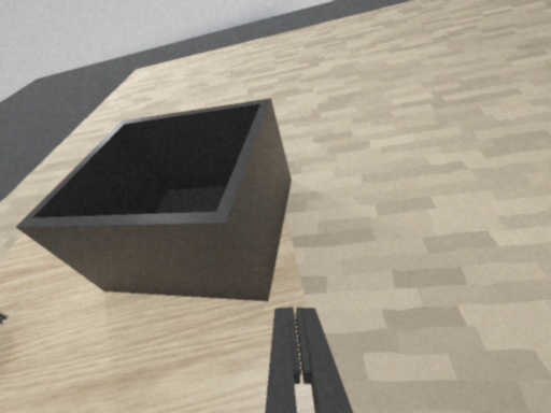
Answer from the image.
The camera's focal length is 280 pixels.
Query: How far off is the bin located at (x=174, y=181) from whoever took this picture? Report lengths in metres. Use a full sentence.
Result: The bin located at (x=174, y=181) sits 0.297 metres from the camera.
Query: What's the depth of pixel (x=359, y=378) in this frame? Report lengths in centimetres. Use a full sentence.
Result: The distance between the lens and pixel (x=359, y=378) is 15.2 centimetres.
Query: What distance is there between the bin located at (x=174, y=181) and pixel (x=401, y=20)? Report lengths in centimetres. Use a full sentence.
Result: The direct distance between the bin located at (x=174, y=181) and pixel (x=401, y=20) works out to 51.0 centimetres.
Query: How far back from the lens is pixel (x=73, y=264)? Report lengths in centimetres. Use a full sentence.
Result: In camera coordinates, pixel (x=73, y=264) has a depth of 20.3 centimetres.
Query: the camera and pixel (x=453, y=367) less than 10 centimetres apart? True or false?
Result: false
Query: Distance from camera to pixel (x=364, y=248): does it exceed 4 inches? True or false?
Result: true
